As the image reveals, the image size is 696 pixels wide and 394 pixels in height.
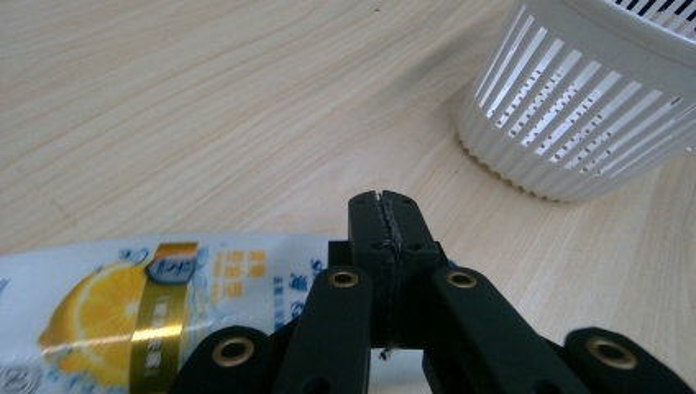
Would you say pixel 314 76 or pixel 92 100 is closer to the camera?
pixel 92 100

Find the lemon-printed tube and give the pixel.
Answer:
(123, 302)

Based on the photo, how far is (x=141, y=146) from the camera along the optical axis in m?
0.180

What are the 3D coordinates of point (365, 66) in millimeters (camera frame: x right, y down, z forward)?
(12, -89, 243)

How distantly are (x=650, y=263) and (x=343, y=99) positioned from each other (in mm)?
199

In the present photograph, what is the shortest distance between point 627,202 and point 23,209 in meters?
0.320

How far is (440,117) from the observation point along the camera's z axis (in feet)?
0.754

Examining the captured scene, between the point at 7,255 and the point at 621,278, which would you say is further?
the point at 621,278

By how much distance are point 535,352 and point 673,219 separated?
0.239 metres

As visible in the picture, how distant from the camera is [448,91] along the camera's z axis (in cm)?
24.5

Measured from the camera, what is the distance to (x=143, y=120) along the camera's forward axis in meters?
0.189

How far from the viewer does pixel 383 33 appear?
0.879 feet

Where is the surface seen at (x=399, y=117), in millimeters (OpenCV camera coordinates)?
(32, -50, 223)

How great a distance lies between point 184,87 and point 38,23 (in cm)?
10.0

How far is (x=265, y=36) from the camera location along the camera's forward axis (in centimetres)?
24.2

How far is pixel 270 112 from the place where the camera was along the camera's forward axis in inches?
8.15

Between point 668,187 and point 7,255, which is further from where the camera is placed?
point 668,187

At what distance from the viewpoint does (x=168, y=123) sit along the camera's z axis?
0.626 ft
